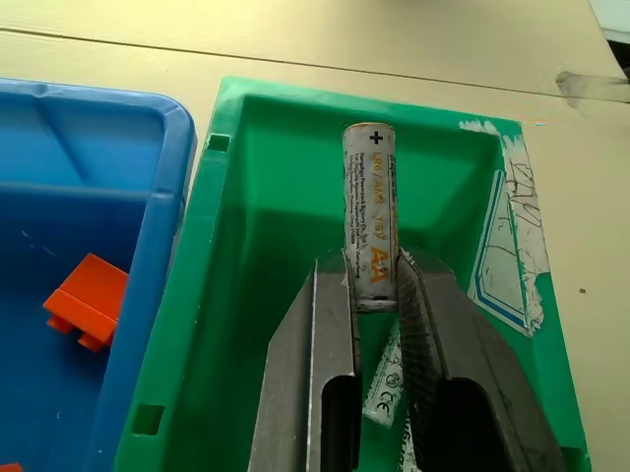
[INFO] the silver battery at x=369, y=231 width across: 1.3cm.
[INFO] the silver battery at x=369, y=231 len: 4.8cm.
[INFO] measured depth of the silver battery at x=369, y=231: 9.4cm.
